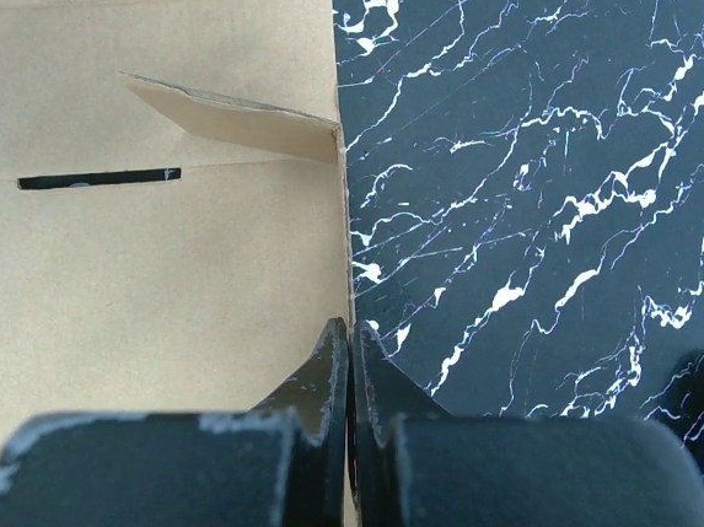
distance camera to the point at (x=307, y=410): 8 cm
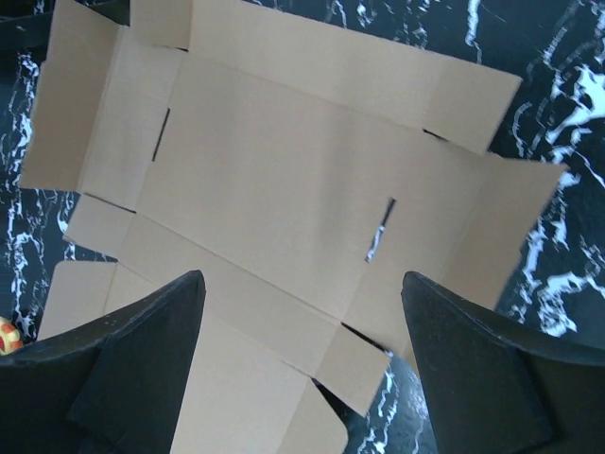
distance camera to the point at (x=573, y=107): 27 cm
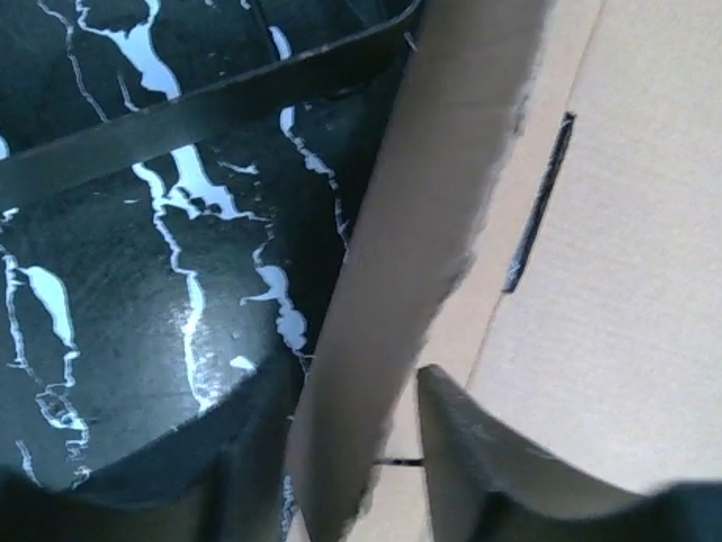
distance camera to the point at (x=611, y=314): 20 cm
